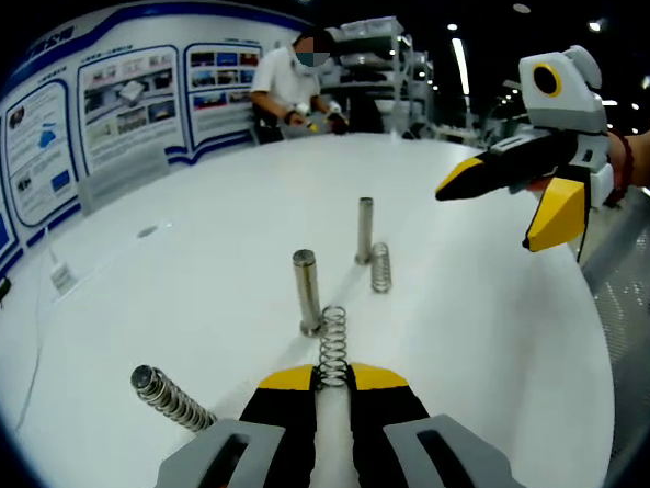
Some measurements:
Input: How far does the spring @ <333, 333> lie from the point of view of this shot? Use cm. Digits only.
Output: 13.9
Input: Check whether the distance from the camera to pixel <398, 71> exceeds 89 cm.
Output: Yep.
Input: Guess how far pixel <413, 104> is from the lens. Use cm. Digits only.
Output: 270.1
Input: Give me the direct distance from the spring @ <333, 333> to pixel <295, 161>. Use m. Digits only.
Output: 0.585
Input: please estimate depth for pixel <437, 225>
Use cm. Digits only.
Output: 26.4
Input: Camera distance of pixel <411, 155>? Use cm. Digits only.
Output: 72.4
